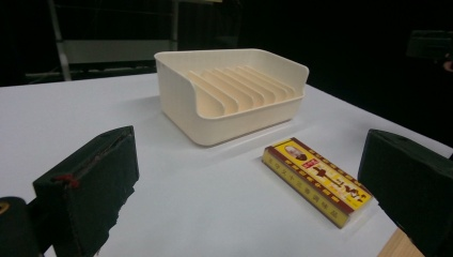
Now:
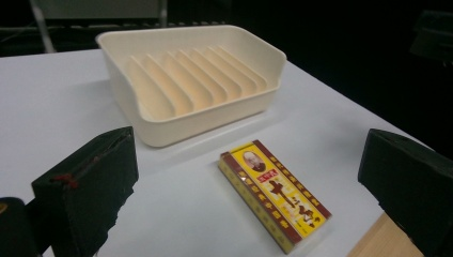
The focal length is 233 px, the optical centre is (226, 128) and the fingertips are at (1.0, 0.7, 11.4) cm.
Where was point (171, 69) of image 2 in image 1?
[212, 80]
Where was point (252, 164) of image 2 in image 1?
[295, 155]
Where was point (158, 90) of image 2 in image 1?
[207, 95]
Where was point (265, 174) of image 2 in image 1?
[307, 162]
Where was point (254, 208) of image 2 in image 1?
[303, 190]
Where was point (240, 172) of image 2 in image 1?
[286, 161]
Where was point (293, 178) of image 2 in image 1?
[333, 165]
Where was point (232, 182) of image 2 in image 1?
[278, 172]
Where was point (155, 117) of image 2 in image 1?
[207, 115]
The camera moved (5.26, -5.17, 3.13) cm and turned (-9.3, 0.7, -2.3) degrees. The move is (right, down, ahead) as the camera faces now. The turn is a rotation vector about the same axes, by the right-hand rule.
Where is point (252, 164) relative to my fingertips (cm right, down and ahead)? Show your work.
Match in image 1: (295, 155)
Lens distortion: small
Without the rotation = (295, 155) rotated by (9.3, -0.7, 2.3) degrees = (291, 120)
Parallax in y = 120 − 164 = -44 px
Pixels from centre = 120 − 128 = -8 px
Depth = (focal length × move down − pixels from centre × move ahead) ÷ parallax = (233 × (-5.17) − (-8) × 3.13) ÷ (-44) = (-1204.61 − (-25.04)) ÷ (-44) = -1179.57 ÷ (-44) = 26.8 cm
Right of the camera = (x − centre x) × depth ÷ focal length = (252 − 226) × 26.8 ÷ 233 = 3.0 cm
Down from the camera = (y − centre y) × depth ÷ focal length = (164 − 128) × 26.8 ÷ 233 = 4.1 cm
From the fingertips = (right, down, depth) − fingertips = (3.0, 4.1, 26.8) − (1.0, 0.7, 11.4) = (2.0, 3.4, 15.4) cm
Is that point where the fingertips would close? no
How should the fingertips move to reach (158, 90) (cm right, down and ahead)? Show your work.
Match in image 1: (207, 95)
Lens distortion: small
Without the rotation = (207, 95) rotated by (9.3, -0.7, 2.3) degrees = (206, 54)
Parallax in x = 206 − 158 = 48 px
Pixels from centre = 206 − 226 = -20 px
Depth = (focal length × move right − pixels from centre × move ahead) ÷ parallax = (233 × 5.26 − (-20) × 3.13) ÷ 48 = (1225.58 − (-62.6)) ÷ 48 = 1288.18 ÷ 48 = 26.8 cm
Right of the camera = (x − centre x) × depth ÷ focal length = (158 − 226) × 26.8 ÷ 233 = -7.8 cm
Down from the camera = (y − centre y) × depth ÷ focal length = (90 − 128) × 26.8 ÷ 233 = -4.4 cm
From the fingertips = (right, down, depth) − fingertips = (-7.8, -4.4, 26.8) − (1.0, 0.7, 11.4) = (-8.8, -5.1, 15.4) cm
Is that point where the fingertips would close? no
